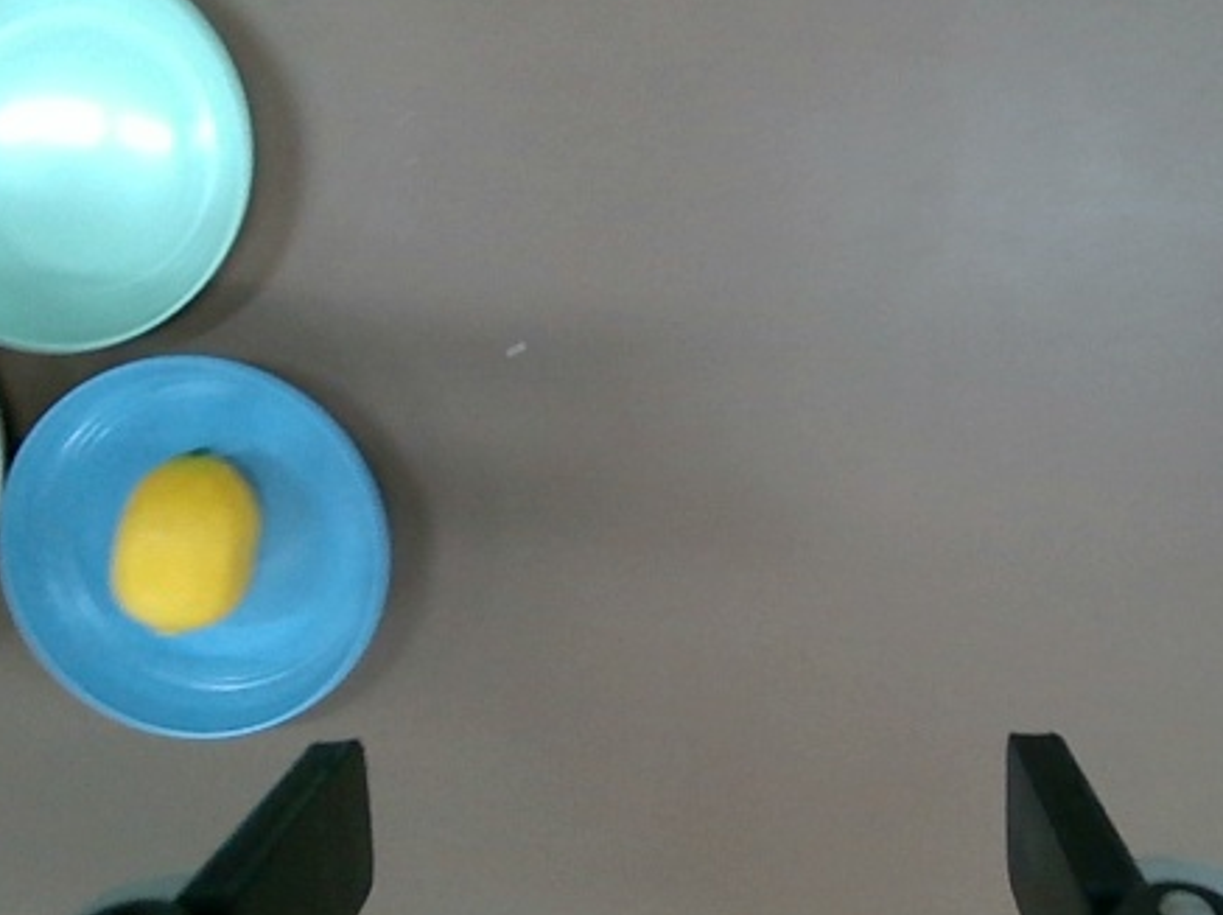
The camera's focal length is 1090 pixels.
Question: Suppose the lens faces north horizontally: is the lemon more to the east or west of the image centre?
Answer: West.

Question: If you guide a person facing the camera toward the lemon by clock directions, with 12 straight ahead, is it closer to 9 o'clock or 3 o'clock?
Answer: 3 o'clock.

